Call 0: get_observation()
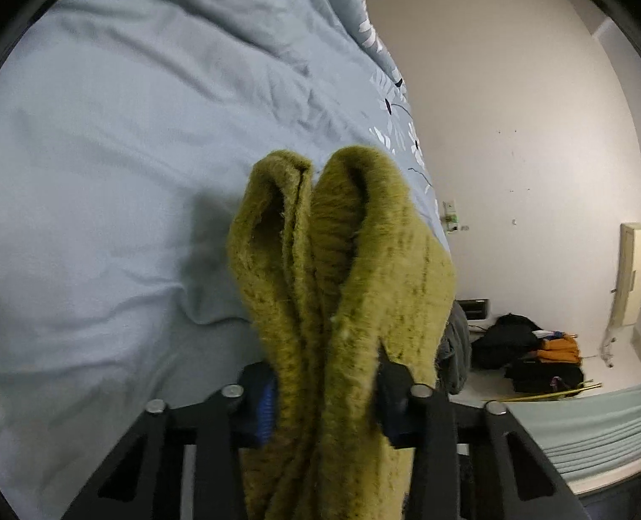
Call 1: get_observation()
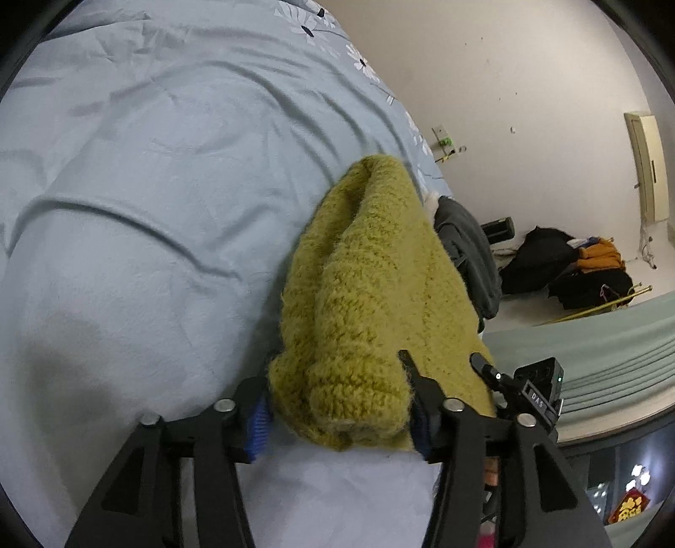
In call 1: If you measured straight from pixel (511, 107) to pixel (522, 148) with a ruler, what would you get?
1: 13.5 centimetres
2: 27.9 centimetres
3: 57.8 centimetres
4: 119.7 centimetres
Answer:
2
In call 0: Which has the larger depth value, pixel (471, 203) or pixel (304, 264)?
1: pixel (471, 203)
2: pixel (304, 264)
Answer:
1
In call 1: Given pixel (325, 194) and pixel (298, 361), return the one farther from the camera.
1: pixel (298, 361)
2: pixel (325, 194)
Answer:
2
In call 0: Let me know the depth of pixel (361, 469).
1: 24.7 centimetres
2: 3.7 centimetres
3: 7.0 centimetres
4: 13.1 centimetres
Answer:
3
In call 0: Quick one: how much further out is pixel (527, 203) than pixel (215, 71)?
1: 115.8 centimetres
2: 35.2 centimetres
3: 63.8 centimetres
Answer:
1
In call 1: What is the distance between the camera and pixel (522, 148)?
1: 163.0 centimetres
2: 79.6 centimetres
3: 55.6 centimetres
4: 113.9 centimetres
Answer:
4
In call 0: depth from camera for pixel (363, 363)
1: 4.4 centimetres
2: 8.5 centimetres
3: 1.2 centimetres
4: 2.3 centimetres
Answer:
2
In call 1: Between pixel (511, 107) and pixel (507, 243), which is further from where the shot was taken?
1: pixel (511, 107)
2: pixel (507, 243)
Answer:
2
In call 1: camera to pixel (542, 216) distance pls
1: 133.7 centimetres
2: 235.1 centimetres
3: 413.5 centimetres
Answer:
1
